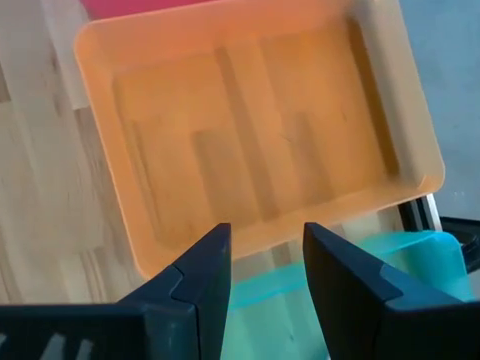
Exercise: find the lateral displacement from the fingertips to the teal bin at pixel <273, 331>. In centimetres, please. 2 centimetres to the right.
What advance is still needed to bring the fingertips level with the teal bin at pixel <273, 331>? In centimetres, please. 14 centimetres.
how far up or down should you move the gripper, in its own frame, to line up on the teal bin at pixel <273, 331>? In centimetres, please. 18 centimetres down.
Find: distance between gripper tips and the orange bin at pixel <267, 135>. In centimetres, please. 21 centimetres.
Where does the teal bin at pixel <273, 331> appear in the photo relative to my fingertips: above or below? Below.
